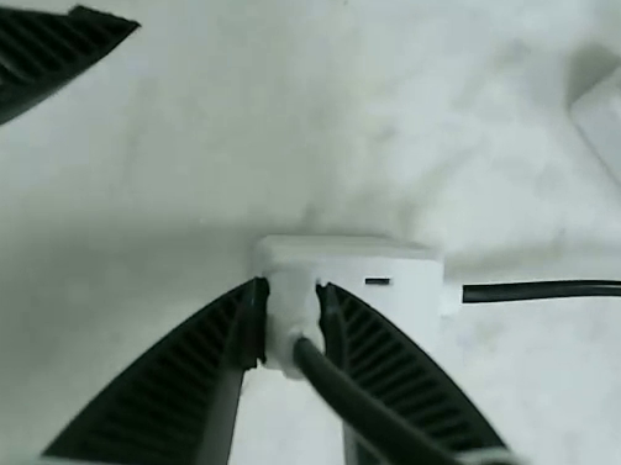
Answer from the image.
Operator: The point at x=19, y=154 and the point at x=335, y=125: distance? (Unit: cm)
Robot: That's roughly 8.5 centimeters.
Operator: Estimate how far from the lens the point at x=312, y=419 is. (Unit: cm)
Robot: That's 15.9 centimeters.
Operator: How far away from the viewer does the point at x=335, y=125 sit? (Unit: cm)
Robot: 16.1 centimeters or so.
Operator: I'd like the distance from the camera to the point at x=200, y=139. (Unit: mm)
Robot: Roughly 155 millimeters from the viewpoint.
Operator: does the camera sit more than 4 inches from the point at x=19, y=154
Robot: Yes
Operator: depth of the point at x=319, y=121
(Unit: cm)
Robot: 16.0 centimeters.
